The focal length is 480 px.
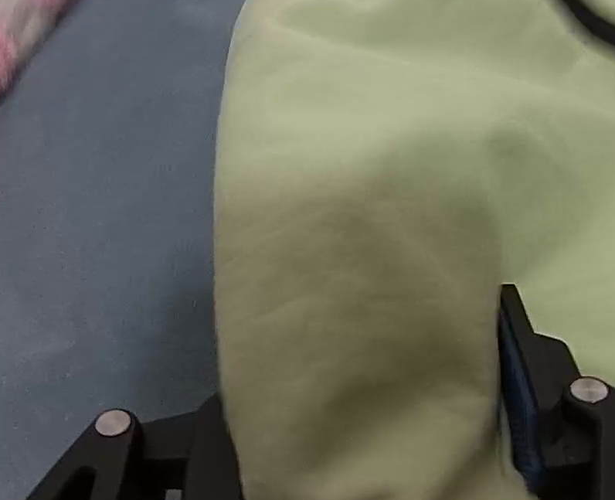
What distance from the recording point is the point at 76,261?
0.205 meters

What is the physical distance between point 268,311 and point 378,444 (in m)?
0.031

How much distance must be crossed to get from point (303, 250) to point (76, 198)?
0.562ft

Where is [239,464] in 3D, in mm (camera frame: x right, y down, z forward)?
(-13, 36, 74)

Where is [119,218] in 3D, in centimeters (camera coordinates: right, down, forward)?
(-8.7, -1.2, 20.8)

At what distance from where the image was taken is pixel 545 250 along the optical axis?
0.129 m

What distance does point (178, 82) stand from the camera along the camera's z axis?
229 millimetres

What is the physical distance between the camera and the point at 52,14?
26.6cm

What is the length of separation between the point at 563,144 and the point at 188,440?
133 millimetres

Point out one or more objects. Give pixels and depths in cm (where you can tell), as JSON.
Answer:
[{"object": "blue bed cover", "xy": [90, 215], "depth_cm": 21.2}, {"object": "light green garment", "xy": [453, 152]}]

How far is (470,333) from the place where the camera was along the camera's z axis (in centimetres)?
9.0

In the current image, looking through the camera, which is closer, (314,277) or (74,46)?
(314,277)

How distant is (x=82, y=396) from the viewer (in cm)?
18.4

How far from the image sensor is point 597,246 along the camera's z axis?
13.2 cm

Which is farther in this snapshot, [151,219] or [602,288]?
[151,219]

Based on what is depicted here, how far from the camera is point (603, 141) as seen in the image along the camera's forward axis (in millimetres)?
134

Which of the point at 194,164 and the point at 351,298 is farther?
the point at 194,164

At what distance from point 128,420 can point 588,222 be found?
0.453 ft
